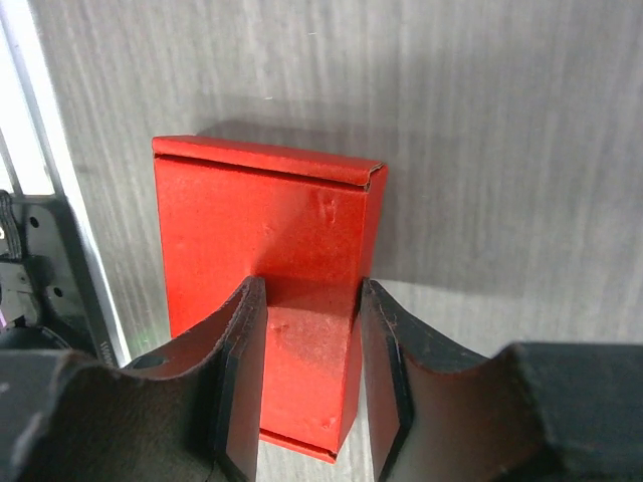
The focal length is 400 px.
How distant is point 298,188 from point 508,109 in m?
0.071

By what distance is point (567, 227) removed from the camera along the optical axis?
0.425ft

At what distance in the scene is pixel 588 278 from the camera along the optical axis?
0.133 meters

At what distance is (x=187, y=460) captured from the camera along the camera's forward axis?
6.4cm

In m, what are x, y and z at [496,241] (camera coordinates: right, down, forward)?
(0.061, -0.001, 0.139)

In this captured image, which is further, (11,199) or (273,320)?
(11,199)

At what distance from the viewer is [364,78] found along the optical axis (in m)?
0.134

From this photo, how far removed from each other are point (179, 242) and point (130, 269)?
6.9cm

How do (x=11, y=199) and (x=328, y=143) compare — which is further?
(x=11, y=199)

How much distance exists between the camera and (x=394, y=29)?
12.6cm

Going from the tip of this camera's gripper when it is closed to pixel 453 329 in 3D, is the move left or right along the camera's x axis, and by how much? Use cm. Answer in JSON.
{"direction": "right", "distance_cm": 5.5}

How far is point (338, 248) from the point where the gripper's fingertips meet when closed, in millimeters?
26

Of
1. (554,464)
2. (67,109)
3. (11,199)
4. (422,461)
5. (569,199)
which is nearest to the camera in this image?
(554,464)

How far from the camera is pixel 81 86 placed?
17.3cm

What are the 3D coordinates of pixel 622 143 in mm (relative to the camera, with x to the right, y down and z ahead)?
(90, -30, 117)

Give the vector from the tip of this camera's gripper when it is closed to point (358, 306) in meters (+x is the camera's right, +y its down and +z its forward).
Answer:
(0.016, 0.005, -0.005)

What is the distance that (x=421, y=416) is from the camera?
0.201ft

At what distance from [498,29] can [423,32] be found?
0.073 ft

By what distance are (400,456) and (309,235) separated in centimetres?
7.3

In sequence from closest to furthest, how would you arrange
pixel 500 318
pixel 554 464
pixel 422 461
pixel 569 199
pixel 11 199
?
pixel 554 464 → pixel 422 461 → pixel 569 199 → pixel 500 318 → pixel 11 199

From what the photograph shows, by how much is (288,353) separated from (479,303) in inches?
2.98

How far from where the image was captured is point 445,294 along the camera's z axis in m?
0.152

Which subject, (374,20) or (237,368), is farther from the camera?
(374,20)

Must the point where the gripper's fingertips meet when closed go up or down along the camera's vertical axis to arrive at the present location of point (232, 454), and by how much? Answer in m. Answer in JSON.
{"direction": "down", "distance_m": 0.027}

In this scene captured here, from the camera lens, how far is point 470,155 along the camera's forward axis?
13.2 centimetres

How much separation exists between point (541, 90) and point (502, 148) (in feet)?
0.064

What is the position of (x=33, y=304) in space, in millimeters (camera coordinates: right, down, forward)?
(-168, 36, 227)
